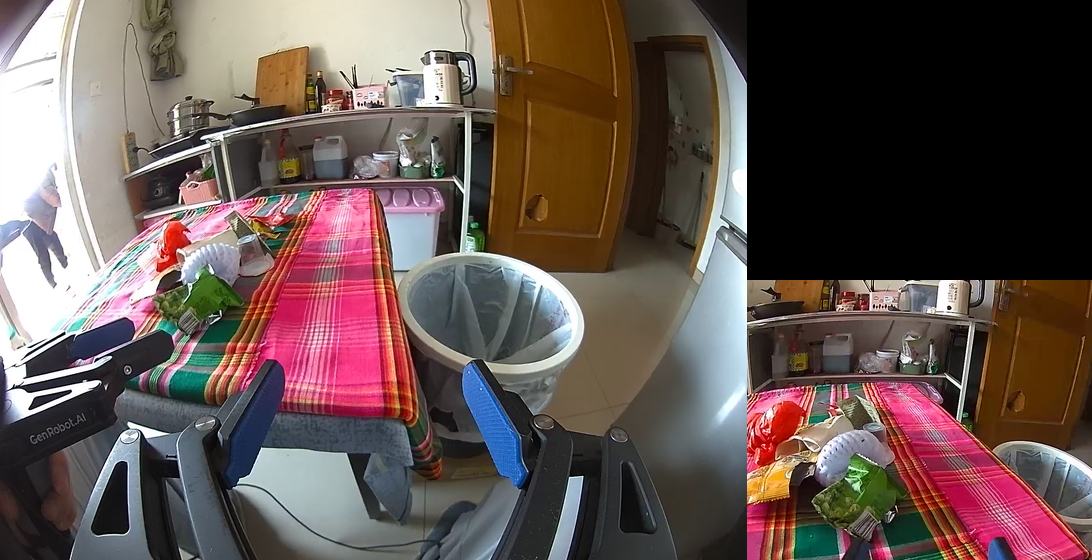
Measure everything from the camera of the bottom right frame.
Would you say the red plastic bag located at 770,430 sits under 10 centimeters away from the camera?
No.
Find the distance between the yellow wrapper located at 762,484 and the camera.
18.6 centimeters.
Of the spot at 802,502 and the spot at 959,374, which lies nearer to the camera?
The spot at 802,502.
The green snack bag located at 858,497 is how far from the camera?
18.8 centimeters.
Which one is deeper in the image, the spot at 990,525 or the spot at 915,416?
The spot at 915,416.
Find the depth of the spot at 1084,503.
38.7 centimeters.
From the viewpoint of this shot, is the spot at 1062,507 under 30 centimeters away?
No.
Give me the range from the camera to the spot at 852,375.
129.0 centimeters.
